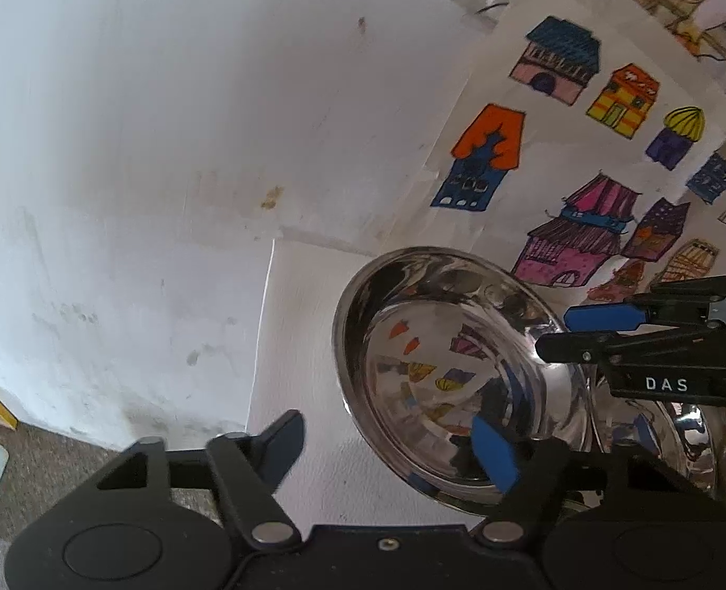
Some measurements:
The spot at (635, 285) lies at roughly 0.29 m from the camera.
The spot at (144, 426) lies at roughly 0.52 m from the camera.
The spot at (85, 260) lies at roughly 0.27 m from the camera.
The spot at (53, 358) lies at roughly 0.39 m from the camera.
The spot at (538, 344) lies at roughly 0.21 m from the camera.
The spot at (190, 70) lies at roughly 0.18 m from the camera.
